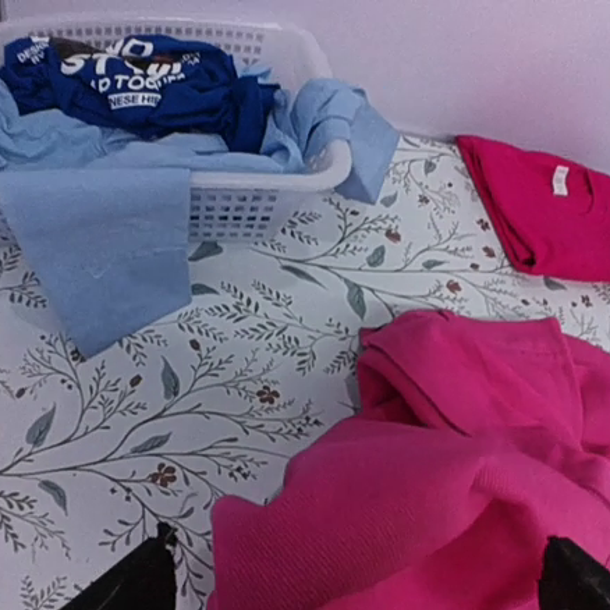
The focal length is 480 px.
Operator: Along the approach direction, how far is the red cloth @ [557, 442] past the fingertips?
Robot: 12.7 cm ahead.
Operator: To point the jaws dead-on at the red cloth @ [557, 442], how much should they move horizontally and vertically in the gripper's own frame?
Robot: In the gripper's own frame, pointing the fingers straight at the red cloth @ [557, 442] calls for a shift of 10.9 cm right and 7.2 cm down.
